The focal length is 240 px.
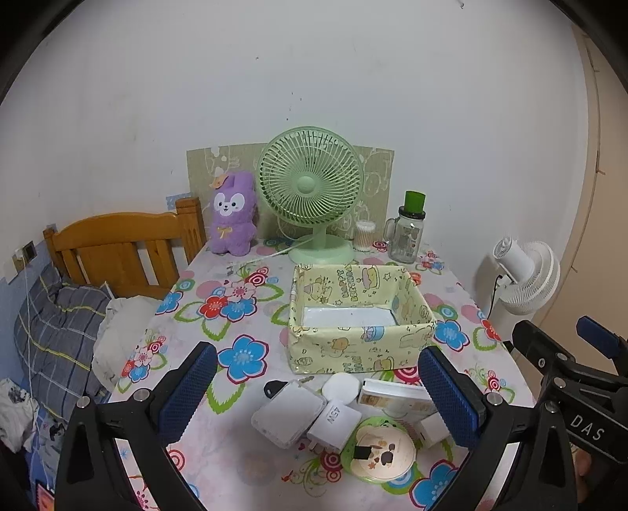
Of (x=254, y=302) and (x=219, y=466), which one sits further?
(x=254, y=302)

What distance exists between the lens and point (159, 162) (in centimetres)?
56.9

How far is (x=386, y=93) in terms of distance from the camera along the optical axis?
500mm

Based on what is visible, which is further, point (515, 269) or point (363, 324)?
point (515, 269)

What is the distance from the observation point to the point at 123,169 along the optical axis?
55.5 centimetres

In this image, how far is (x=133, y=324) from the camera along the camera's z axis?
45.9cm

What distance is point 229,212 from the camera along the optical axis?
58.3 centimetres

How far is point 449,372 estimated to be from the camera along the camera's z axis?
0.082 meters

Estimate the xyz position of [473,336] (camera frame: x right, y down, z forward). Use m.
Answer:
(0.310, 0.121, 0.393)

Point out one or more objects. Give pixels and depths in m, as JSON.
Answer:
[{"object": "green fan", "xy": [310, 187], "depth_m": 0.435}, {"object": "box", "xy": [359, 352], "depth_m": 0.301}, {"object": "plush", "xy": [232, 214], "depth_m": 0.583}, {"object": "round case", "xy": [340, 387], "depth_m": 0.300}, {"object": "table", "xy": [243, 468], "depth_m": 0.208}, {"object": "power bank", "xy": [289, 417], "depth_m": 0.250}]

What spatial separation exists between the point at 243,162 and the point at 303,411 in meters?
0.618

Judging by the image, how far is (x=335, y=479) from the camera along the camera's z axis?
204 millimetres

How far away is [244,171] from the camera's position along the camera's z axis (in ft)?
1.998

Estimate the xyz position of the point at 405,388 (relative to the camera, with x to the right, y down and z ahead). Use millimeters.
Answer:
(114, 145, 269)

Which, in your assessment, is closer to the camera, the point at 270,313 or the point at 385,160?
the point at 270,313

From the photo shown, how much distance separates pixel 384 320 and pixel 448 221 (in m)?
0.501

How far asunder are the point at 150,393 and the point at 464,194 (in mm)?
868

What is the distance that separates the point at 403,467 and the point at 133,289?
1.032m
